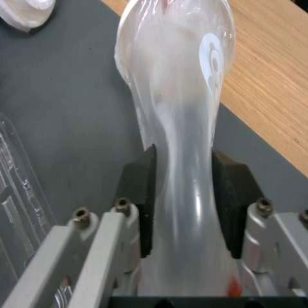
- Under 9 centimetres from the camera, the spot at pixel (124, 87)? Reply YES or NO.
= NO
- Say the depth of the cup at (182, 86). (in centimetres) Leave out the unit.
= 12.4
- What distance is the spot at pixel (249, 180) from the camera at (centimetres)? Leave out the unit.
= 9.2
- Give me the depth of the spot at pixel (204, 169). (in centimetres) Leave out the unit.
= 11.3
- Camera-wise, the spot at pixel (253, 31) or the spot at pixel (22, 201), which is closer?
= spot at pixel (22, 201)
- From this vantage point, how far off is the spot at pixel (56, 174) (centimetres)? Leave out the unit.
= 14.9
